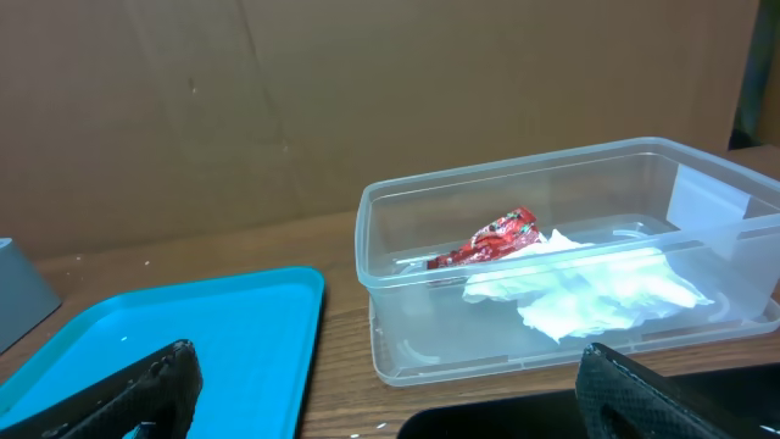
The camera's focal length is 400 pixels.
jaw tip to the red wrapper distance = 34.2 cm
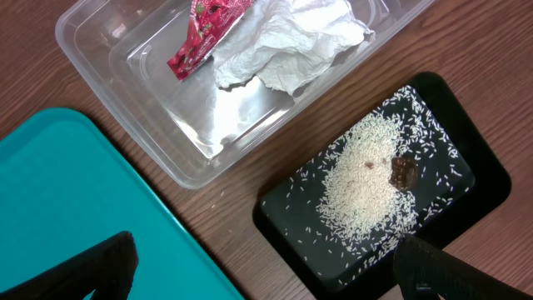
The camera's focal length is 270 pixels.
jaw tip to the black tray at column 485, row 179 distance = 38.0 cm
